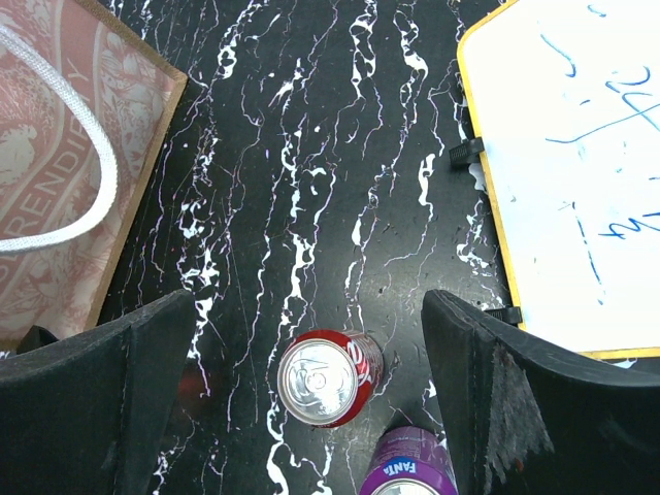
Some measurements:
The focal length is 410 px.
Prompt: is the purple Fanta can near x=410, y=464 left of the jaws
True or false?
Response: False.

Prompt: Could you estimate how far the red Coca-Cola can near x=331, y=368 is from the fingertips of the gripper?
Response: 12.6 cm.

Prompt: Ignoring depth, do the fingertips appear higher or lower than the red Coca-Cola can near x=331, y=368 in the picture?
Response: Higher.

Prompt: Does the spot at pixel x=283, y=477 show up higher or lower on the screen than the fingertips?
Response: Lower.

